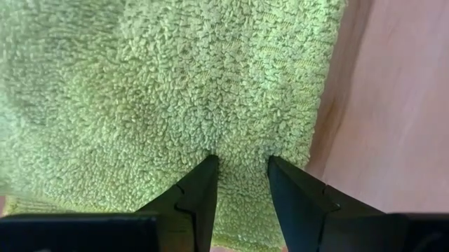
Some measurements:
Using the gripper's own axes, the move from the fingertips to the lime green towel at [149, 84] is 1.7 in left, 1.6 in up and 0.1 in forward.
